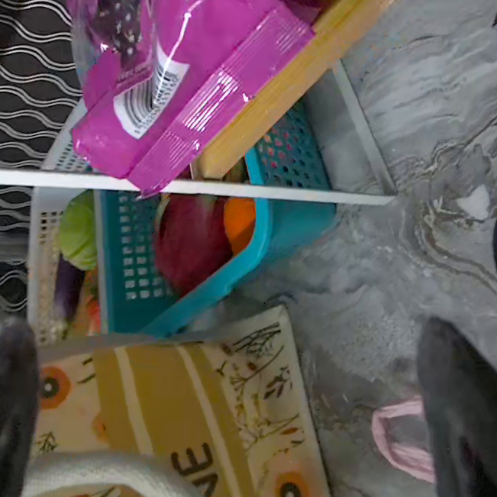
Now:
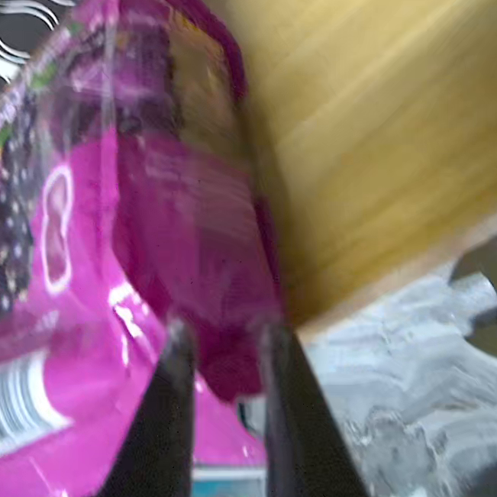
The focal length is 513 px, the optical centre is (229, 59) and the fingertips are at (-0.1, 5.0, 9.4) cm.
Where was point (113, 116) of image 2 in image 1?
out of view
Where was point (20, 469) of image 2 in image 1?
[171, 127]
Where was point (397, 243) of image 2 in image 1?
out of view
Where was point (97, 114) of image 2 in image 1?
out of view
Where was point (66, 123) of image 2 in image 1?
out of view
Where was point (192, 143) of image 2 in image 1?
out of view
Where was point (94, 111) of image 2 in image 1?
out of view
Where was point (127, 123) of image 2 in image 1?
out of view
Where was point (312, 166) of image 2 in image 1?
out of view
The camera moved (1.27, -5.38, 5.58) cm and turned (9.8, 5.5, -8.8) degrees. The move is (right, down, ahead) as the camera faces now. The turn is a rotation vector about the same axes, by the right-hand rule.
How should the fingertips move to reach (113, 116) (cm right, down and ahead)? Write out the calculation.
In image 1: out of view, so can't triangulate
Depth ≈ 16.2 cm
Right of the camera = (x − centre x) × depth ÷ focal length = (113 − 229) × 16.2 ÷ 513 = -3.7 cm
Down from the camera = (y − centre y) × depth ÷ focal length = (116 − 59) × 16.2 ÷ 513 = 1.8 cm
Offset = (right, down, depth) − fingertips = (-3.7, 1.8, 16.2) − (-0.1, 5.0, 9.4) = (-3.6, -3.2, 6.8) cm
Between the fingers? no
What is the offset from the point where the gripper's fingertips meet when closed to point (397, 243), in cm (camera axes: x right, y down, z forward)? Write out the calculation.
In image 1: out of view, so can't triangulate
Depth ≈ 14.3 cm
Right of the camera ≈ 4.7 cm
Down from the camera ≈ 4.8 cm
Offset = (right, down, depth) − fingertips = (4.7, 4.8, 14.3) − (-0.1, 5.0, 9.4) = (4.8, -0.2, 4.9) cm
Between the fingers? no
